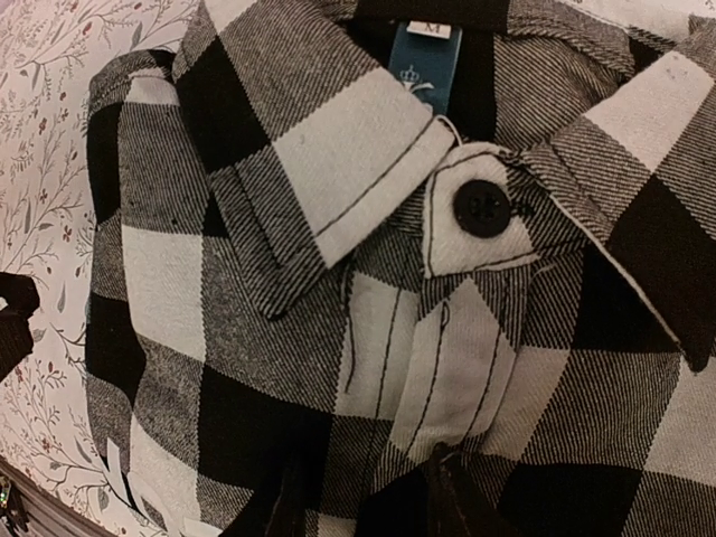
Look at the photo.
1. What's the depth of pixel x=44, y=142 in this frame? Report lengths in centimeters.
26.1 centimeters
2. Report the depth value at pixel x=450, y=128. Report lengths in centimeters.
7.3 centimeters
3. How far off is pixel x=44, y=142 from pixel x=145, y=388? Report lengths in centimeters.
31.8 centimeters
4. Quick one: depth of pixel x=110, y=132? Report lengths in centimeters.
9.6 centimeters
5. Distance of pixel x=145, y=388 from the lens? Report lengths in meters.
0.106 meters
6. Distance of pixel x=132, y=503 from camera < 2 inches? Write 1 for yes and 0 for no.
0
